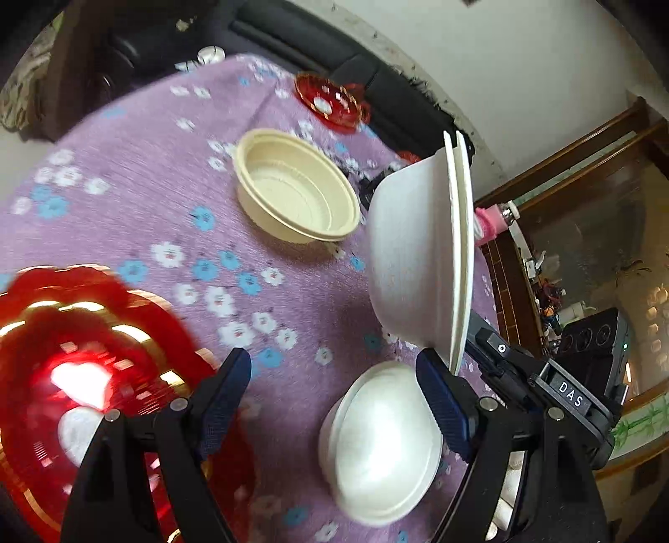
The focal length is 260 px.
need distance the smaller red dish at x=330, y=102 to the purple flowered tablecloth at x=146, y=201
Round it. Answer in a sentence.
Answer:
My estimate is 45 cm.
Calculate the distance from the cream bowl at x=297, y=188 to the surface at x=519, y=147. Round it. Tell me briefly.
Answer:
About 187 cm apart.
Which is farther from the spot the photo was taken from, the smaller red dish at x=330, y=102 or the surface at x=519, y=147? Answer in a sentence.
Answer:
The surface at x=519, y=147 is the farther one.
